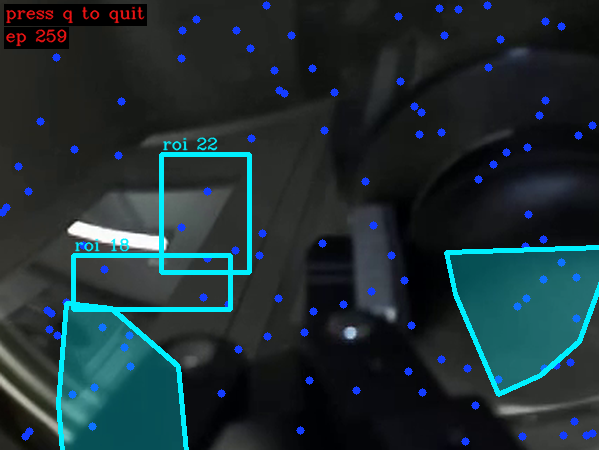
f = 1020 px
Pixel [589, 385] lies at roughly 160 millimeters from the camera.
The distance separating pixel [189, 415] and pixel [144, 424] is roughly 5 millimeters.
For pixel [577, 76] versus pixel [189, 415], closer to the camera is pixel [189, 415].
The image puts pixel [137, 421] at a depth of 109 millimeters.
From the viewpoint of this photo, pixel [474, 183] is 154 millimeters away.
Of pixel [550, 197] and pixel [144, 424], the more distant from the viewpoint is pixel [550, 197].
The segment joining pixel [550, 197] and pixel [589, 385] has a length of 32 millimeters.
